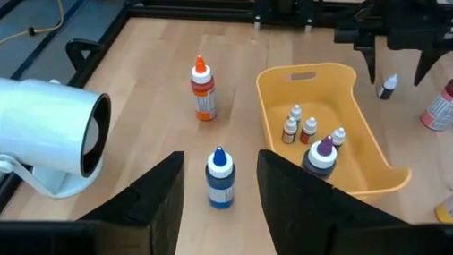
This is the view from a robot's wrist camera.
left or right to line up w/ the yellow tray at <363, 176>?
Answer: right
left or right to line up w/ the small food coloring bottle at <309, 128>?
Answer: right
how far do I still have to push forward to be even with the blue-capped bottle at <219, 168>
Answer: 17.8 centimetres
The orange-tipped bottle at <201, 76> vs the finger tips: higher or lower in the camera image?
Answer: higher
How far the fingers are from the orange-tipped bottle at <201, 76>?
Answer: 31.2 centimetres
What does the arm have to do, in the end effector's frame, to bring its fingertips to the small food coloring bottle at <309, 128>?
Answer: right 14.4 centimetres, down 10.2 centimetres, forward 27.7 centimetres
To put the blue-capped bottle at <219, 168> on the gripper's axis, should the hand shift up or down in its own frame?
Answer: down
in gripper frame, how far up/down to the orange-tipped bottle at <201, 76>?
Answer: down 3.6 centimetres
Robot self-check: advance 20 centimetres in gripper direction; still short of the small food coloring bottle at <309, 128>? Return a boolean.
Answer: true
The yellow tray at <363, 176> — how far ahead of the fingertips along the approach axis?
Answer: 23.8 centimetres
